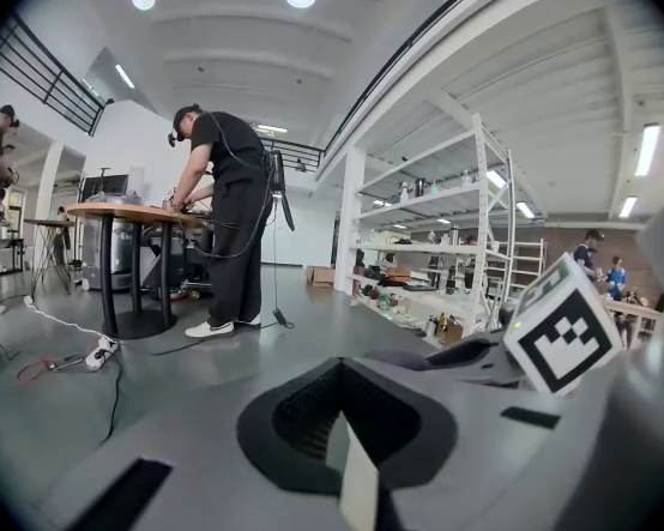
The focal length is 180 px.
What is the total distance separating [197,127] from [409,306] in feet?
9.906

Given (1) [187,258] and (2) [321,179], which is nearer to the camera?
(1) [187,258]

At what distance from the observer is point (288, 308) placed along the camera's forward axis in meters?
1.757

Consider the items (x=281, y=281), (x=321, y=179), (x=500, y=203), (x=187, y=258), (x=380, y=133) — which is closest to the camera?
(x=500, y=203)

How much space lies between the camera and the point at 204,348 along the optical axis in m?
0.862

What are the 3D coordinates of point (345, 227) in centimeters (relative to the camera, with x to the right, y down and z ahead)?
(20.8, -58.4, 269.7)

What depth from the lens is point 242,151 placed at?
0.870 meters

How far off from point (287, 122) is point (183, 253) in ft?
22.650

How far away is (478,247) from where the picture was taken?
915 mm

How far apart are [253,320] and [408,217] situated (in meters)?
2.008

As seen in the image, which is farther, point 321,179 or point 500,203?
point 321,179

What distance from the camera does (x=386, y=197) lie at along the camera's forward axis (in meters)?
2.636

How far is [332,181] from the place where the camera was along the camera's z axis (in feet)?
13.617

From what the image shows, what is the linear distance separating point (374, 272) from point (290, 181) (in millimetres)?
3717

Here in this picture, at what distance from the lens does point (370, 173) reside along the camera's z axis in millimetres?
3604

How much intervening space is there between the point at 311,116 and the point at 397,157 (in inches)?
178.81

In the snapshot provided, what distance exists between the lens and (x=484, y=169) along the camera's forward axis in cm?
86.3

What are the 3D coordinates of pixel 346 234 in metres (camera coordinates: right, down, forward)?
(0.224, -0.469, 2.673)

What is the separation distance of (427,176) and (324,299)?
188.8 centimetres

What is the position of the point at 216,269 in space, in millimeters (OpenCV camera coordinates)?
(-665, 19, 941)

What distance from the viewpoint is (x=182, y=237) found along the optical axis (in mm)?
1410

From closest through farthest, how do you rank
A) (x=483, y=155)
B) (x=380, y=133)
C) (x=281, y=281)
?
1. (x=483, y=155)
2. (x=380, y=133)
3. (x=281, y=281)

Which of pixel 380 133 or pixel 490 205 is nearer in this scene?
pixel 490 205
